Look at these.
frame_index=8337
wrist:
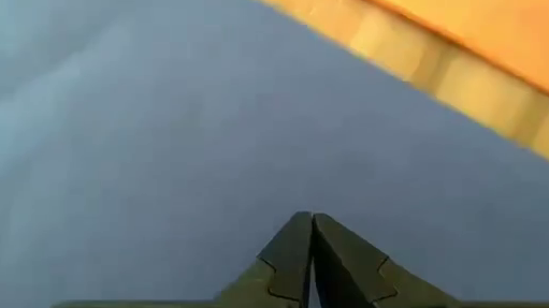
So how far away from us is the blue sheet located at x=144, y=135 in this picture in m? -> 0.118 m
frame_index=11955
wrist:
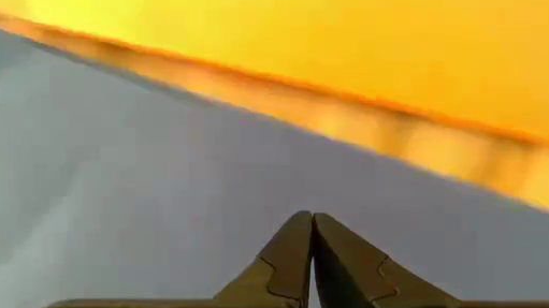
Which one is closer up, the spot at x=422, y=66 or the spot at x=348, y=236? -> the spot at x=348, y=236
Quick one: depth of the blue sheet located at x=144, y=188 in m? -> 0.136 m
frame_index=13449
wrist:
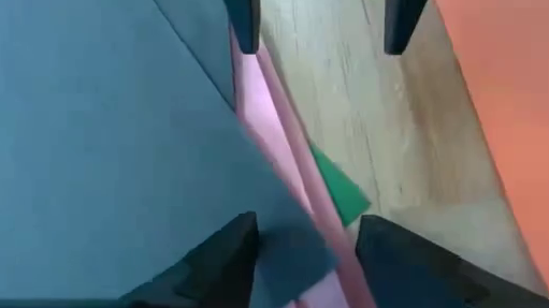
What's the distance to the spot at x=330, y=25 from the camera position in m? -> 0.133 m
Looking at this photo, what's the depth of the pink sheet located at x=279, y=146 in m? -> 0.115 m
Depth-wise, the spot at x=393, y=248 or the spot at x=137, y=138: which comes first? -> the spot at x=393, y=248
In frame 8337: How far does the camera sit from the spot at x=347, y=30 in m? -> 0.134 m
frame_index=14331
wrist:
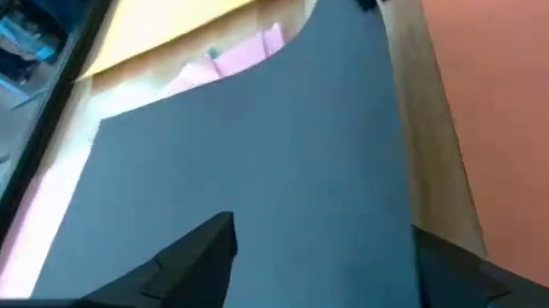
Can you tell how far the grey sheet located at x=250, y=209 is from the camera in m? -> 0.188 m
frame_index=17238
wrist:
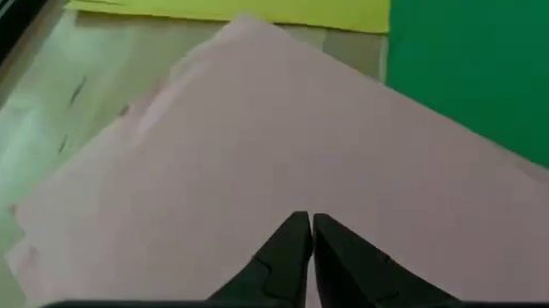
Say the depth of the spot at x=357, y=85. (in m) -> 0.256 m
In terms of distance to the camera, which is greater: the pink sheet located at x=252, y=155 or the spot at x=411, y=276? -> the pink sheet located at x=252, y=155
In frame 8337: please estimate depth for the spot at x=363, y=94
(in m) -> 0.128 m
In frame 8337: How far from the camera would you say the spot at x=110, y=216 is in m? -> 0.112 m
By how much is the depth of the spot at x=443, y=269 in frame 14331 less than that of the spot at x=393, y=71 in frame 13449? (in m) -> 0.047 m
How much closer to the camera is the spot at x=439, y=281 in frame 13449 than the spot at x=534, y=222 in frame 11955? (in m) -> 0.083 m
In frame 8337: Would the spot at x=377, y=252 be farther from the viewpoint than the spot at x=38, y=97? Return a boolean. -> false
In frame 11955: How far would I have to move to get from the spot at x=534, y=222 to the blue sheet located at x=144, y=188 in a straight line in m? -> 0.164 m
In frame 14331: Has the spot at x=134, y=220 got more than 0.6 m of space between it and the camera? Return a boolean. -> false
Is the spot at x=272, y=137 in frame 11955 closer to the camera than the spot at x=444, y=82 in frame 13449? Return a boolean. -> false
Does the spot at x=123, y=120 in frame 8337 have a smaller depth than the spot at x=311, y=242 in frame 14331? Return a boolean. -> true
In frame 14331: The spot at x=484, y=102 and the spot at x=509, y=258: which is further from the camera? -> the spot at x=484, y=102
